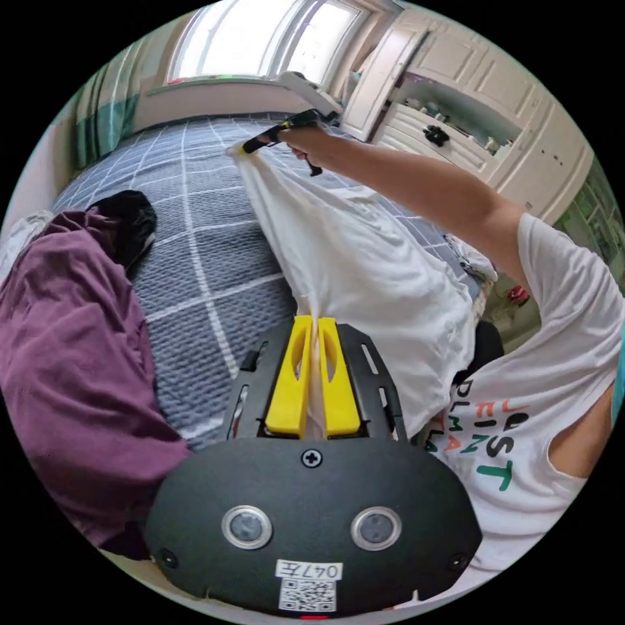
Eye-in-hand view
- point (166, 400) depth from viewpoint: 17.7 cm.
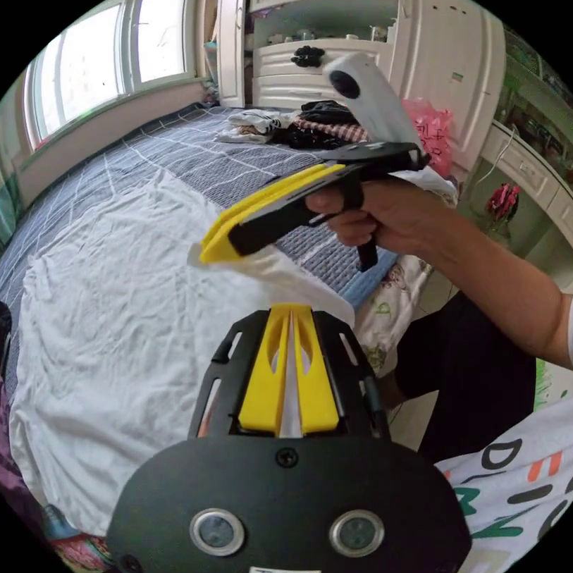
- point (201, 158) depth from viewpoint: 64.5 cm.
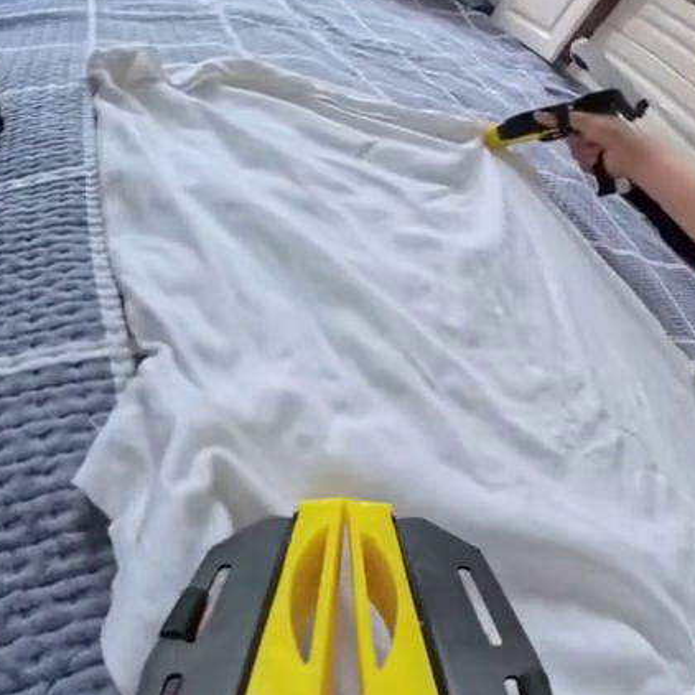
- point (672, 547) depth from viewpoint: 29.6 cm.
